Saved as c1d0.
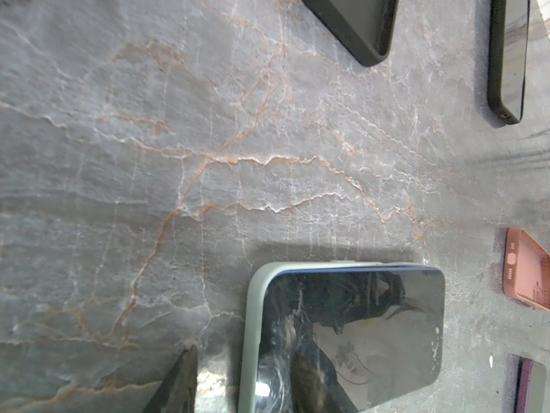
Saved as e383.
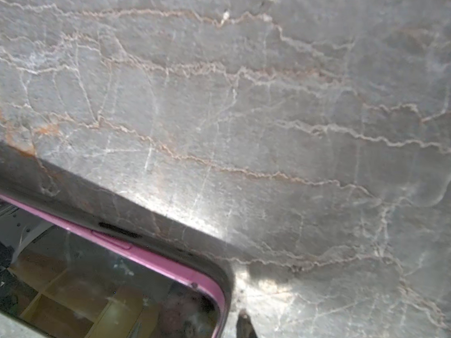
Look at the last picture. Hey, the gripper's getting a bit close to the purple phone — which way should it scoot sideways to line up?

left

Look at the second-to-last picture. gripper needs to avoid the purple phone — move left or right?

left

